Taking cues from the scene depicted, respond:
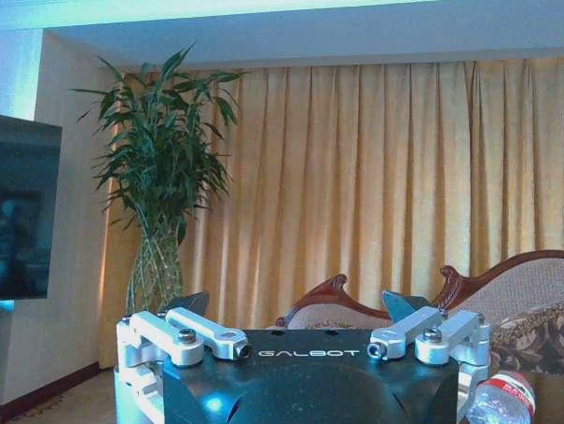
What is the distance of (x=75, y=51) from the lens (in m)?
2.426

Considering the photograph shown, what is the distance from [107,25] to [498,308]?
2.641 meters

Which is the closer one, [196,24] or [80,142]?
[196,24]

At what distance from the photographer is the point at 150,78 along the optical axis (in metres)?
2.694

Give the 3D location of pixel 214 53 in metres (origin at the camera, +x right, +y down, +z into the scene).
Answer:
(-0.453, -1.066, 2.462)

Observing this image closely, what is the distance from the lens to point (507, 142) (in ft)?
8.144

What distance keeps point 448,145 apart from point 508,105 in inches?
19.35

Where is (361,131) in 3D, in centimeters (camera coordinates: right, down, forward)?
(56.3, -57.5, 262.1)

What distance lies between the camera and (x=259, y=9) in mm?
1949

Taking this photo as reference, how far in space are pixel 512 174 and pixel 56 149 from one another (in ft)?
9.325

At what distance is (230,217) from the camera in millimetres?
2732

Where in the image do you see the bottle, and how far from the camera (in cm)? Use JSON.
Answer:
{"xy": [502, 402], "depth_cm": 49.9}

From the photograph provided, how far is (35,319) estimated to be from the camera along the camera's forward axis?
2.212 meters

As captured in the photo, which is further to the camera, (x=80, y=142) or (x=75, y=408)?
(x=80, y=142)

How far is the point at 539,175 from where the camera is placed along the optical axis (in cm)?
242.8

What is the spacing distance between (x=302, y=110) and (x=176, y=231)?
1.268 metres

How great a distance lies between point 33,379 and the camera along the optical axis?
218.8 centimetres
